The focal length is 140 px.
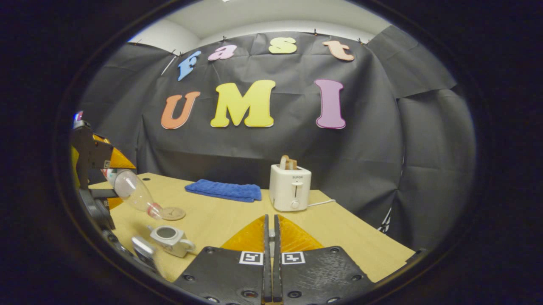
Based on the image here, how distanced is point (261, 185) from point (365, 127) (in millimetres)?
657

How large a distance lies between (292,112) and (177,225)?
707mm

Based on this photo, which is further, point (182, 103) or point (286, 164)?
point (182, 103)

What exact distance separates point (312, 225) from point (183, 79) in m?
1.241

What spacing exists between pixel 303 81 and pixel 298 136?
13.98 inches

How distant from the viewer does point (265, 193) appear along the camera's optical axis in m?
0.683

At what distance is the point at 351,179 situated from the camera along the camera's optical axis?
626 millimetres

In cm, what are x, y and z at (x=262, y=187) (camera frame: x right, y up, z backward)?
(-3.6, -13.3, -74.7)

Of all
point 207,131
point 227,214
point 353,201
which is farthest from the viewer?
point 207,131

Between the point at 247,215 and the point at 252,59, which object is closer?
the point at 247,215

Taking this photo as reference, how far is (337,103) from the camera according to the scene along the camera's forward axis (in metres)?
0.589

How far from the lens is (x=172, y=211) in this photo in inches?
13.99

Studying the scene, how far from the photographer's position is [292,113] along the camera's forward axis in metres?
0.643

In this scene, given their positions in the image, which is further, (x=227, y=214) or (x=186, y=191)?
(x=186, y=191)

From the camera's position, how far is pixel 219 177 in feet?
2.484

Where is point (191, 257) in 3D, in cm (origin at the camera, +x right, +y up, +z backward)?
(-15.4, -20.8, -18.2)

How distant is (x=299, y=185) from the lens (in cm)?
44.3

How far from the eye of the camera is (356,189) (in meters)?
0.622

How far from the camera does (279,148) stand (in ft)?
2.241

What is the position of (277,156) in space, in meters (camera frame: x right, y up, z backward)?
(0.040, 0.047, -0.693)

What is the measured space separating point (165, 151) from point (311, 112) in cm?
92.6

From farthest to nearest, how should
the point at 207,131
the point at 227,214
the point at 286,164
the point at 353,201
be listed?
1. the point at 207,131
2. the point at 353,201
3. the point at 286,164
4. the point at 227,214

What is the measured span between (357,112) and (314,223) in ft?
2.083
